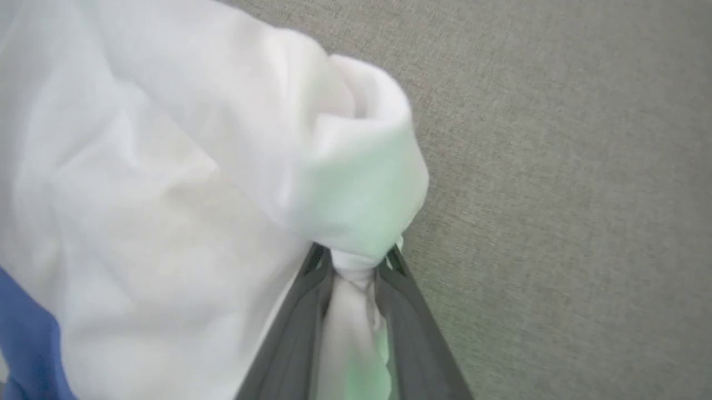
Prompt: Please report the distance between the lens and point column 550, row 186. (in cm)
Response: 13.2 cm.

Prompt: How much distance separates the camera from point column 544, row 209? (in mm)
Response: 129 mm.

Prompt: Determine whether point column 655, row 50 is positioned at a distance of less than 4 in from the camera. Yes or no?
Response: No.

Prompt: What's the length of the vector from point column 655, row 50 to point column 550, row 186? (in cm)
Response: 14.4 cm.

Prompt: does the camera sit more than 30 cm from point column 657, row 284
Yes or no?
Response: No.

